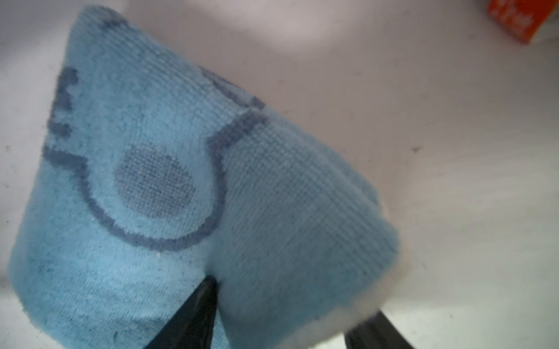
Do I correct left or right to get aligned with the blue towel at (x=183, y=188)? From what I can see, left.
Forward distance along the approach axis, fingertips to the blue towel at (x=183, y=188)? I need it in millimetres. Still 6 mm.
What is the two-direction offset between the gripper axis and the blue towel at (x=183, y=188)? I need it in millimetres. The gripper should go 39 mm left and 46 mm up.
